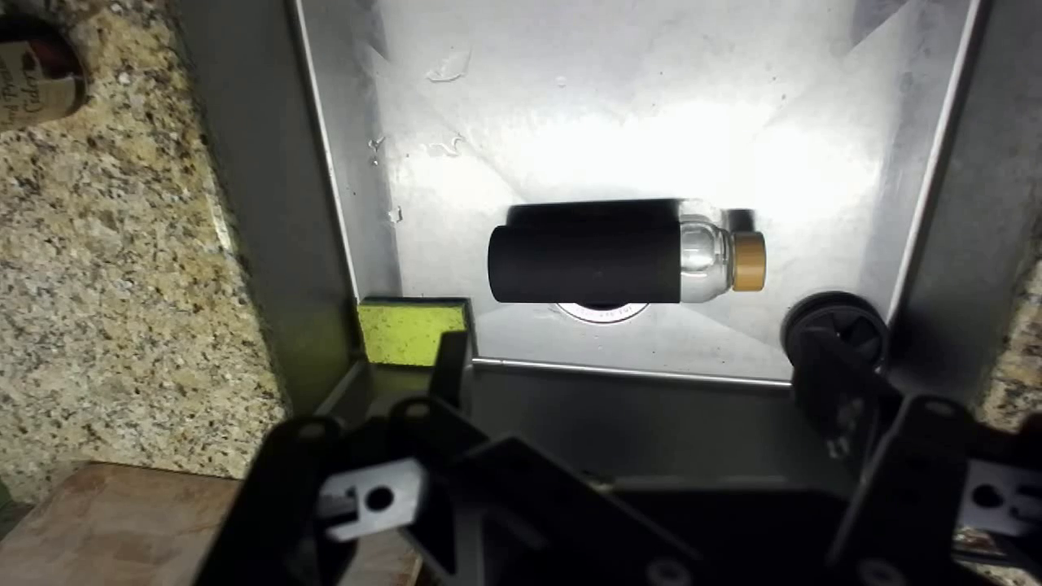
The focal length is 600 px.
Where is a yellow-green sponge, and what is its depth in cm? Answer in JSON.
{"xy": [411, 333], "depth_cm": 66.1}
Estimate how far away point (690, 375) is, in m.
0.623
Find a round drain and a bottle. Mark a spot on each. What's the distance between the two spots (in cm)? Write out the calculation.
Round drain: pixel (605, 315), depth ~ 61.1 cm
Bottle: pixel (586, 264), depth ~ 51.4 cm
Gap across the image ~ 5.5 cm
Depth gap = 61.1 - 51.4 = 9.7 cm
Total distance = sqrt(gap across the image**2 + depth gap**2) = sqrt(5.5**2 + 9.7**2) = 11.2 cm
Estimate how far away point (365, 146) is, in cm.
57.2
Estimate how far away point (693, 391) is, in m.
0.623
